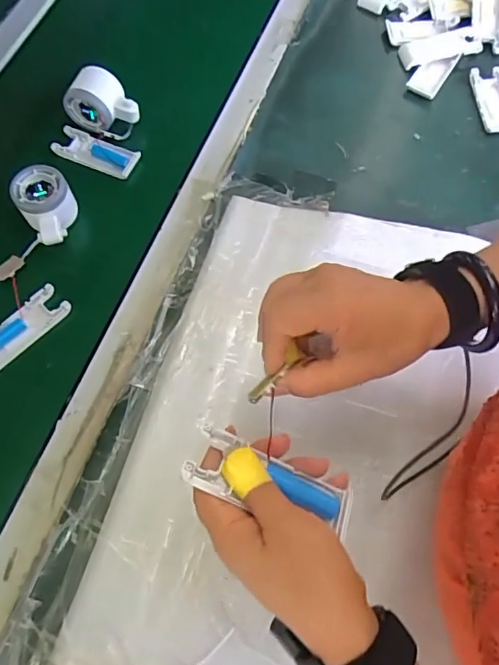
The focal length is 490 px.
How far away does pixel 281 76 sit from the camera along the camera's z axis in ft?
2.149

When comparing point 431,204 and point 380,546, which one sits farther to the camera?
point 431,204

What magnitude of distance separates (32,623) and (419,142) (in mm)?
670

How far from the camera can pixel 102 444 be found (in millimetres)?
479

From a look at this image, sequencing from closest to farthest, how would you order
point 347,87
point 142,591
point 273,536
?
point 273,536
point 142,591
point 347,87

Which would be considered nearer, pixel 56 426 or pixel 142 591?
pixel 142 591

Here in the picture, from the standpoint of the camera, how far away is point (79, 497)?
18.26 inches

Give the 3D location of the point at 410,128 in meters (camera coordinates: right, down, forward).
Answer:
(0.208, -0.264, 0.634)

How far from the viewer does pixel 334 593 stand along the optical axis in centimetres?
25.2

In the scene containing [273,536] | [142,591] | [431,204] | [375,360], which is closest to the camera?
[273,536]

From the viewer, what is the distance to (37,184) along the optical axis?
0.535m

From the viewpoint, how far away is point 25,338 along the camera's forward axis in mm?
521

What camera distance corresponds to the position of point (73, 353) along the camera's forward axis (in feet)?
1.725

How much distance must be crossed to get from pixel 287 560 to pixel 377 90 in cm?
61.5

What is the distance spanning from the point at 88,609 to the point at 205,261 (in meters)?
0.354

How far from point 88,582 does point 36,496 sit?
94mm

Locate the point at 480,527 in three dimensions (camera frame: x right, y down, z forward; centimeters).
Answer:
(12.4, 10.4, 26.2)

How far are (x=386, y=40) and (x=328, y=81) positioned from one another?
4.58 inches

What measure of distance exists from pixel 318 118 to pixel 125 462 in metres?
0.484

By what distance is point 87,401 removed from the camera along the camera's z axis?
0.499 m

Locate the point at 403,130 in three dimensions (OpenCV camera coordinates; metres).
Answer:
(0.198, -0.262, 0.634)

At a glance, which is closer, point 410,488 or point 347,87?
point 410,488

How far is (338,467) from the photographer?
485 mm
